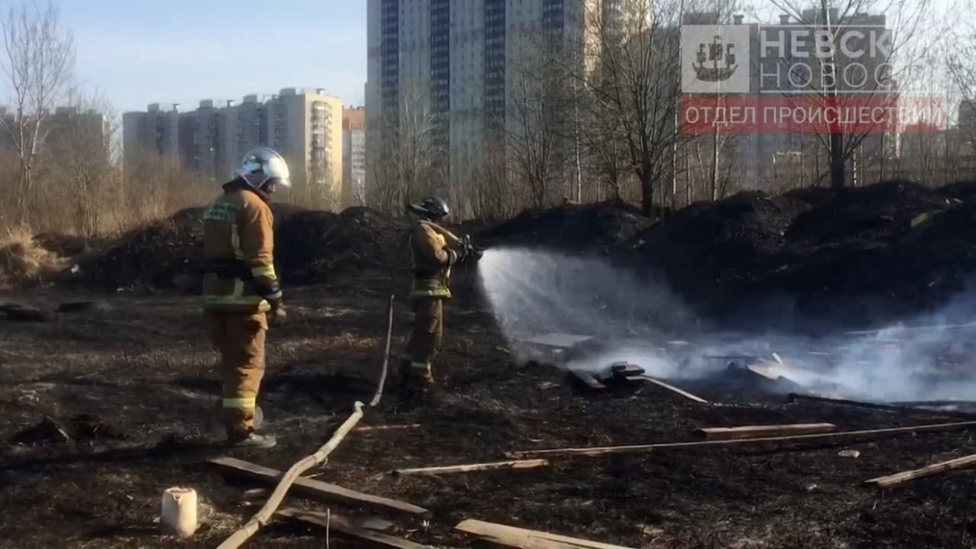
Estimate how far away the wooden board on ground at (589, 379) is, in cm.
878.1
